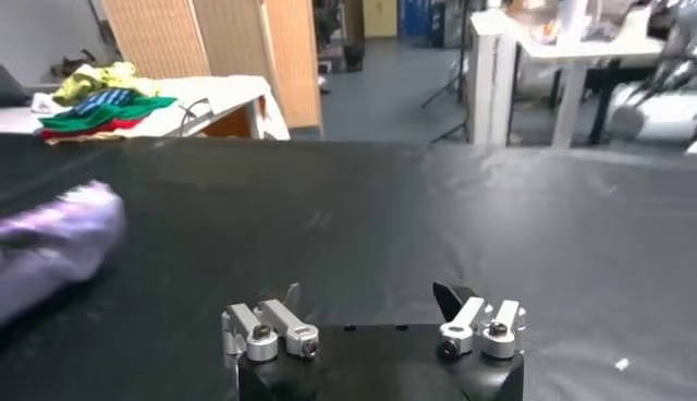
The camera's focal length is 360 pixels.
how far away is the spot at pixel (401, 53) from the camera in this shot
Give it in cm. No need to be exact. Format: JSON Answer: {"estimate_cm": 569}
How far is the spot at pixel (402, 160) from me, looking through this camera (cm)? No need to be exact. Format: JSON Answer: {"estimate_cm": 59}
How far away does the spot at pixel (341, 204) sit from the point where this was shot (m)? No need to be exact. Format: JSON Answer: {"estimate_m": 0.50}
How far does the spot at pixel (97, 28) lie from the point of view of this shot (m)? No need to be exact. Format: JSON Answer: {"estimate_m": 3.75}
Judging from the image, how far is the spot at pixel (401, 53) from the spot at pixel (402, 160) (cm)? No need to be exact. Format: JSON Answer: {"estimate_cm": 567}
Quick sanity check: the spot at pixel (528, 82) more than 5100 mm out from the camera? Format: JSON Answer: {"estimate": false}
